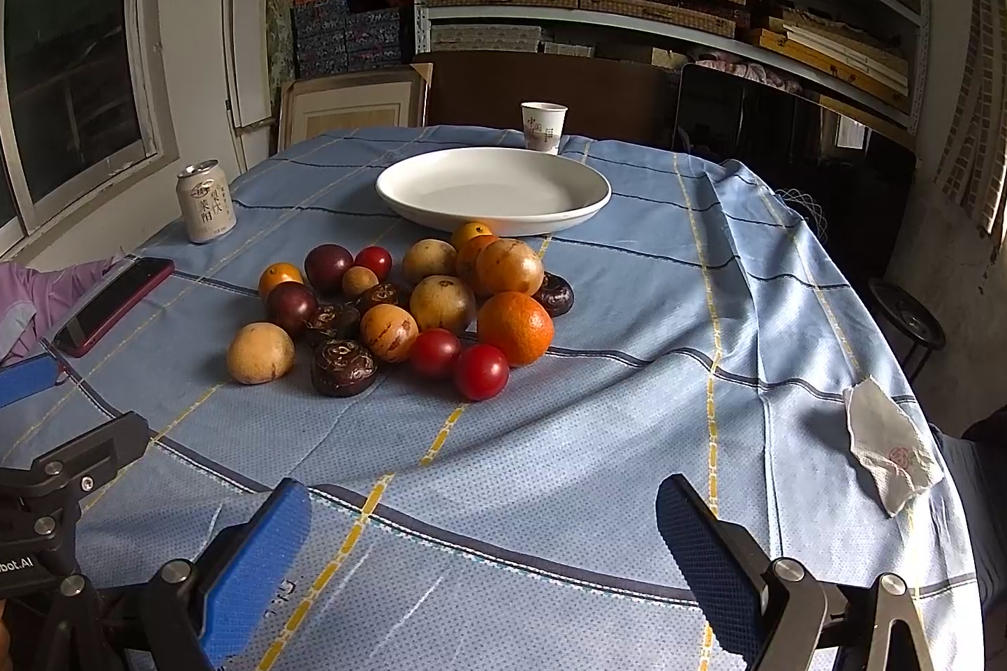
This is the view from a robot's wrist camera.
Width across the red tomato @ (481, 373), please. Give it in centimetres.

3.0

Of the white plate and the red tomato @ (481, 373), which has the smaller depth?

red tomato

Looking at this photo, is the paper cup or the blue cloth farther from where the picture was taken?

paper cup

How distant is the red tomato @ (481, 373) from the paper cup @ (543, 121)? Give it in centimetres.

52.2

